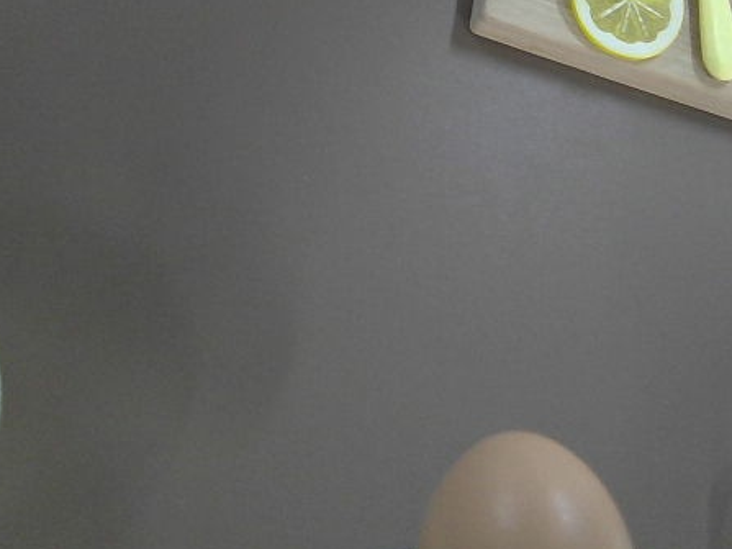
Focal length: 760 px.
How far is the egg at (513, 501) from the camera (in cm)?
16.7
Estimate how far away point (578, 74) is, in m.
0.369
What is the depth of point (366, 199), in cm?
30.7
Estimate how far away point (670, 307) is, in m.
0.345
